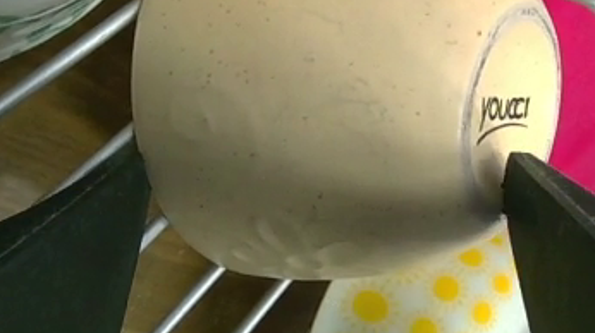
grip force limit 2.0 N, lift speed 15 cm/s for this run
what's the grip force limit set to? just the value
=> 2.0 N
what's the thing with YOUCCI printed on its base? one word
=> bowl
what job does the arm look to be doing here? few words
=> handling dishes on a rack
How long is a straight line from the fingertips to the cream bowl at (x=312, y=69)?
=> From the fingertips, the distance to the cream bowl at (x=312, y=69) comes to 29 mm.
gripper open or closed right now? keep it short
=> open, fingers spread around an item
